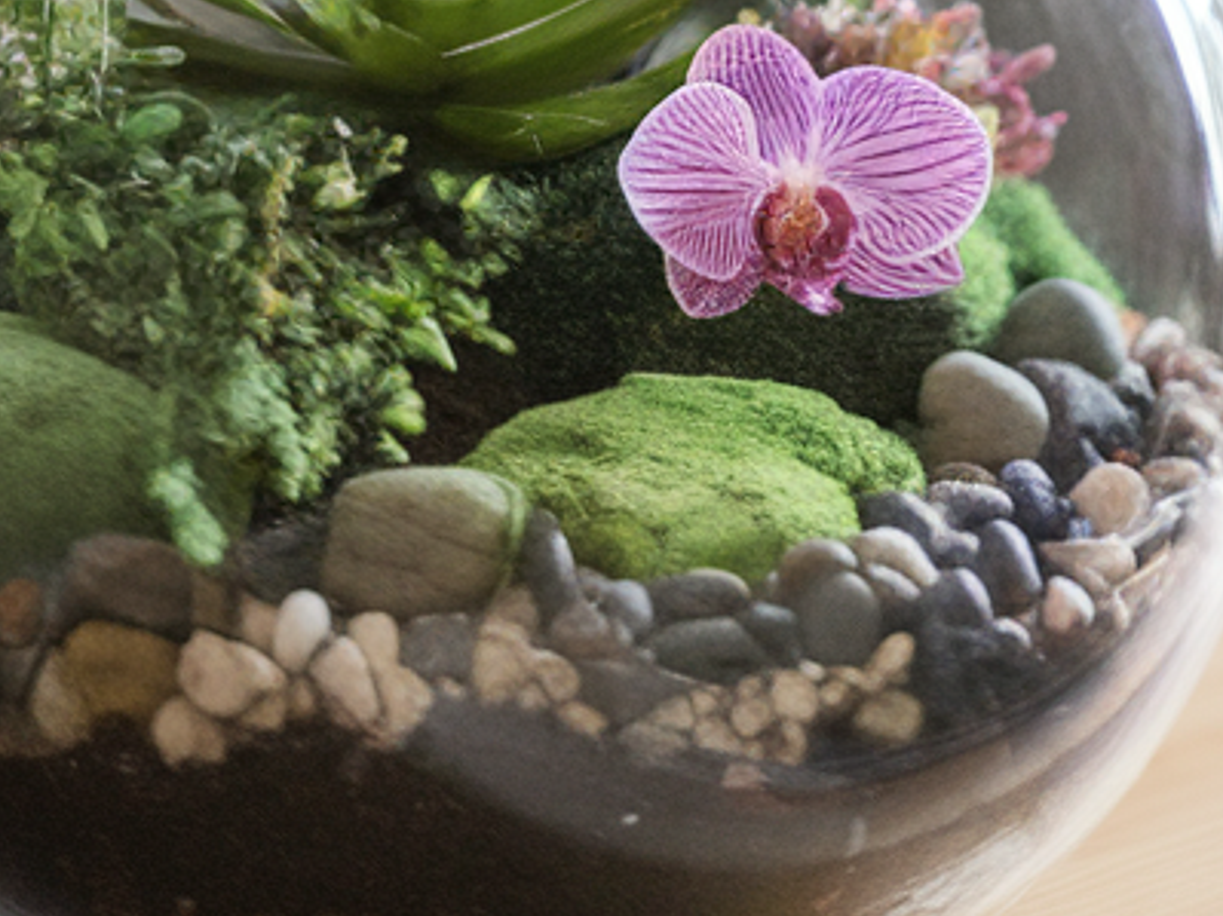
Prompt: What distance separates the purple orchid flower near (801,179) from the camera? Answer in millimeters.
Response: Roughly 730 millimeters from the viewpoint.

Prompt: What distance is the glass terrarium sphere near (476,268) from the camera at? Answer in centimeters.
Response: 72.8 centimeters, roughly.

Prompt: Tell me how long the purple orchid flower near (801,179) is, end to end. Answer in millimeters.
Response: Around 51 millimeters long.

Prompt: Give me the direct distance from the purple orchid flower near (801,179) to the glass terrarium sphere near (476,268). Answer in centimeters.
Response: About 4.8 centimeters, straight-line.

